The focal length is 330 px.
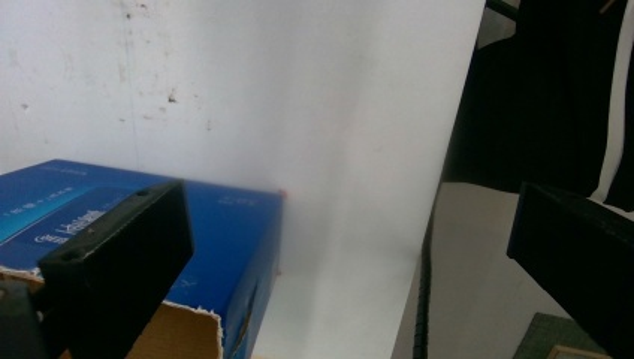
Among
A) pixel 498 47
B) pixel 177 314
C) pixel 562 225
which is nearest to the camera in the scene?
pixel 562 225

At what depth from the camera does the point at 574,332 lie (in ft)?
3.593

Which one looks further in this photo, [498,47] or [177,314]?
[498,47]

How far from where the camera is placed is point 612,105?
0.340 m

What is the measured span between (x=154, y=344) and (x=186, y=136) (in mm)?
181

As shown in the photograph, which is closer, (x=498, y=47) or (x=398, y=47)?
(x=398, y=47)

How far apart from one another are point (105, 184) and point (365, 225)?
24.6 cm

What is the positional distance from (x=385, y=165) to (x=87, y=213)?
24.7 cm

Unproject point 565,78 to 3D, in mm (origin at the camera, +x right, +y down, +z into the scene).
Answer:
(268, -110, 348)

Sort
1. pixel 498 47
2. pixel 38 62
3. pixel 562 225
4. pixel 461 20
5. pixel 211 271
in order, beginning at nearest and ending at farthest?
pixel 562 225 → pixel 211 271 → pixel 461 20 → pixel 38 62 → pixel 498 47

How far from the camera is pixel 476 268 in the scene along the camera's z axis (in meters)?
1.045

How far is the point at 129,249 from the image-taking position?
7.0cm

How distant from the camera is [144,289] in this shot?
75 mm

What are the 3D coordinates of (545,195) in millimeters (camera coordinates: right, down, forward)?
(58, 4, 82)

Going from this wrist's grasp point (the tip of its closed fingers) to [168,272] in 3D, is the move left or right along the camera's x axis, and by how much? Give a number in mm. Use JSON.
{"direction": "left", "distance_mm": 49}

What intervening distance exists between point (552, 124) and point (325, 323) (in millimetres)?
348

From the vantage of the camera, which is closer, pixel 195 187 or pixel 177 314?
pixel 177 314

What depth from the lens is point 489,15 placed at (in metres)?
0.765

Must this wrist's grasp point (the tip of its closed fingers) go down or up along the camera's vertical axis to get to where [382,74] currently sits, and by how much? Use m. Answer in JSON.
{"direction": "up", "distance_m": 0.098}

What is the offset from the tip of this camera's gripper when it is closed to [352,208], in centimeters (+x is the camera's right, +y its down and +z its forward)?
(2.5, 2.1, 20.9)

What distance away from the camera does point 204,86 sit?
29.4 centimetres

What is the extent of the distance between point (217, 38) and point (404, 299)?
12.61 inches

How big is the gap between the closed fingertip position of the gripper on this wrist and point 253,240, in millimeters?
148

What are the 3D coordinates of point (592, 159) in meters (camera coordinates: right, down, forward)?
(0.316, -0.024, 0.370)

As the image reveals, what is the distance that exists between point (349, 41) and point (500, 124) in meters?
0.231

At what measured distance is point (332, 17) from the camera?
265 millimetres

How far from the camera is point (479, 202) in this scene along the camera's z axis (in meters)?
0.961
